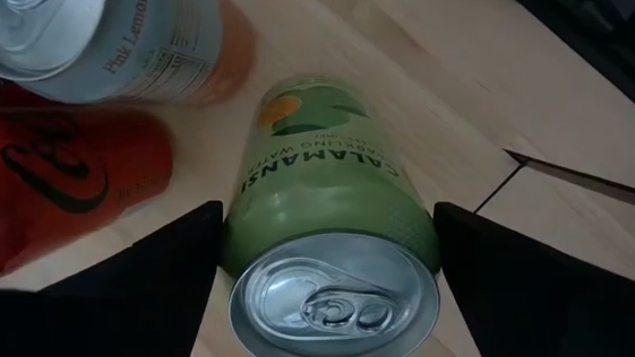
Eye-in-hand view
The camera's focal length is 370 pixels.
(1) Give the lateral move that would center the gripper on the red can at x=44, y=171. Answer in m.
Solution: Looks like 0.102 m left.
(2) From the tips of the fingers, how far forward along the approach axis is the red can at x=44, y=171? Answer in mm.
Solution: Looks like 26 mm.
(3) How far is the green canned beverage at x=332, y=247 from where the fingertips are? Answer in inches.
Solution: I'd put it at 0.9 in.
